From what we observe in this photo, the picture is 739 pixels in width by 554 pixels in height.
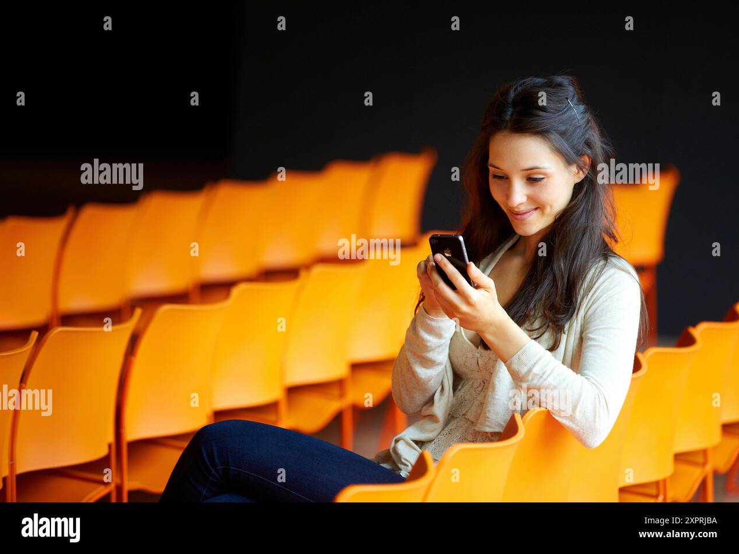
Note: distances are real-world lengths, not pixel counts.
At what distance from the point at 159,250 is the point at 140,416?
75.8 inches

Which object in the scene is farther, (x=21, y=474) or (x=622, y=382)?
(x=21, y=474)

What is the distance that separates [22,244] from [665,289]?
396 centimetres

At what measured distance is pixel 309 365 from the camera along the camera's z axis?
11.2 ft

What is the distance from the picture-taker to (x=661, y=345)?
5551mm

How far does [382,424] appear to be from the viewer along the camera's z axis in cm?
421

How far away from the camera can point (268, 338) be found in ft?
10.7

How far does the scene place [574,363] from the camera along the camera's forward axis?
2.04 m

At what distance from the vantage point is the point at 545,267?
211cm

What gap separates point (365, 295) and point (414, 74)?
440 cm

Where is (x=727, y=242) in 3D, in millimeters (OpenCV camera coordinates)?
(2295, -221, 5563)

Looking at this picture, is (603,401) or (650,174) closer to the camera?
(603,401)

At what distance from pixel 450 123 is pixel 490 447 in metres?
6.05

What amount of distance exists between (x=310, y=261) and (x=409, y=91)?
2456 millimetres

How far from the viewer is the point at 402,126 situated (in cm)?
769

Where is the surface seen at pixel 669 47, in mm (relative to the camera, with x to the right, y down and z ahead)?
(2031, -1555, 5864)

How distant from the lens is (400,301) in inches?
150

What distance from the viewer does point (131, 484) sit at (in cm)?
282

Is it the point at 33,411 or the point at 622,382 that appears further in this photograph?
the point at 33,411

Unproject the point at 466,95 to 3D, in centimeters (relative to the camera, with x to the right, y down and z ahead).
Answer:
(82, -153, 730)

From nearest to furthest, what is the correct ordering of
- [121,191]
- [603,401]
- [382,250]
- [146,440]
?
[603,401] < [146,440] < [382,250] < [121,191]

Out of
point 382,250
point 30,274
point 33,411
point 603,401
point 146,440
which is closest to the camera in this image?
point 603,401

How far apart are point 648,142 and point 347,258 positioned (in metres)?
2.25
